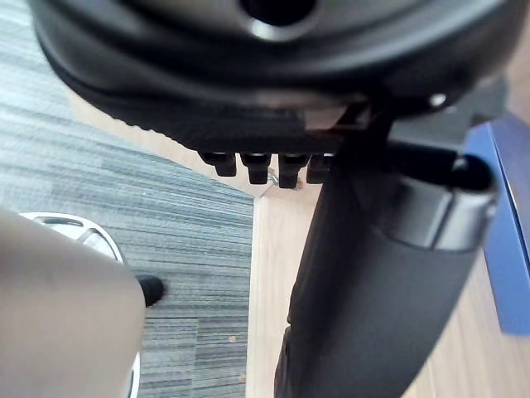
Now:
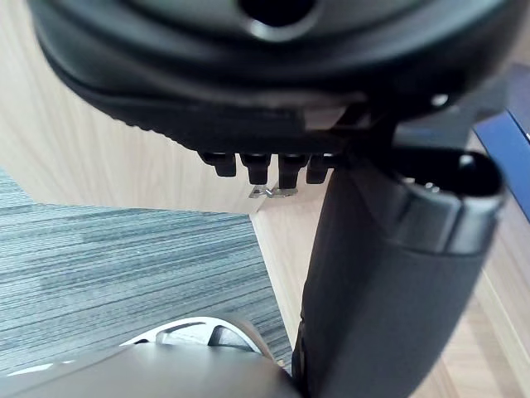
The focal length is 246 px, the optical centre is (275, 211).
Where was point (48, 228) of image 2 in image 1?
[77, 145]
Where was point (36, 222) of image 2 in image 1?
[69, 136]
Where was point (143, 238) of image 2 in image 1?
[153, 183]
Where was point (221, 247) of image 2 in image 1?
[218, 217]
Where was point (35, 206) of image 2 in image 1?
[74, 122]
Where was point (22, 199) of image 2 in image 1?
[66, 113]
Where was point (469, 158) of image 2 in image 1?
on the gripper
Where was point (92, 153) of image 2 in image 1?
hidden
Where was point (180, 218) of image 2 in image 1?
[191, 179]
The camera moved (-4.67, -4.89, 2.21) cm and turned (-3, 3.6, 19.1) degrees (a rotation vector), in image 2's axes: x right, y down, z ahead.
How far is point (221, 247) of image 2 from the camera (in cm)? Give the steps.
In image 1: (218, 217)
Lens distortion: small
Without the rotation = (218, 217) rotated by (3, -3.6, -19.1) degrees = (205, 226)
Shift in y = 226 - 247 = -21 px
Pixels from centre = 226 - 211 = 15 px
Depth = (focal length * move down - pixels from centre * move ahead) / shift = (246 * (-4.89) - 15 * 2.21) / (-21) = (-1202.94 - 33.15) / (-21) = -1236.09 / (-21) = 58.9 cm
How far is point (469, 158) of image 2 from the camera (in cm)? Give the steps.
In image 1: it moves with the camera, so can't triangulate
Depth ~ 4.5 cm
